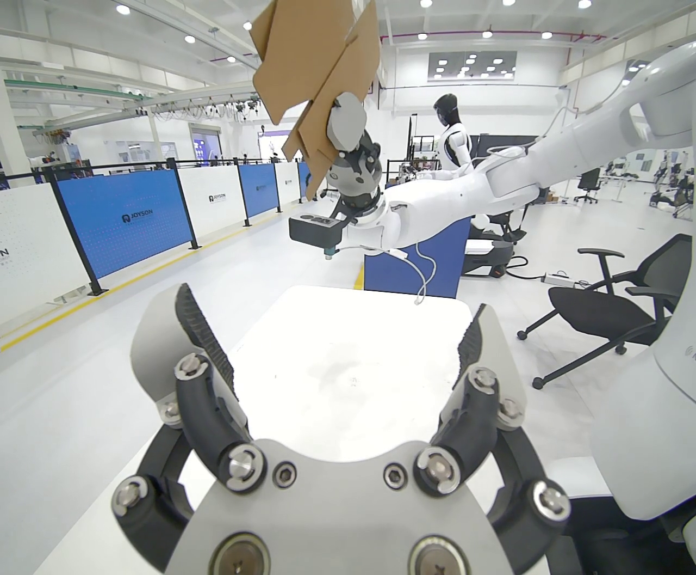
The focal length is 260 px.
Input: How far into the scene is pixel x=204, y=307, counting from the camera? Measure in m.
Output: Maybe 2.177 metres.
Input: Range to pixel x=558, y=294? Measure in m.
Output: Looks like 1.381 metres.
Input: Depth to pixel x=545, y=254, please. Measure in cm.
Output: Depth: 309.7 centimetres.
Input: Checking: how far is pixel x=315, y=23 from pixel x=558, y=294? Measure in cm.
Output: Just about 172.2 centimetres.
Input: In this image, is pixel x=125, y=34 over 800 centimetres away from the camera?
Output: no
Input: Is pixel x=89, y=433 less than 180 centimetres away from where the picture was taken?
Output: yes
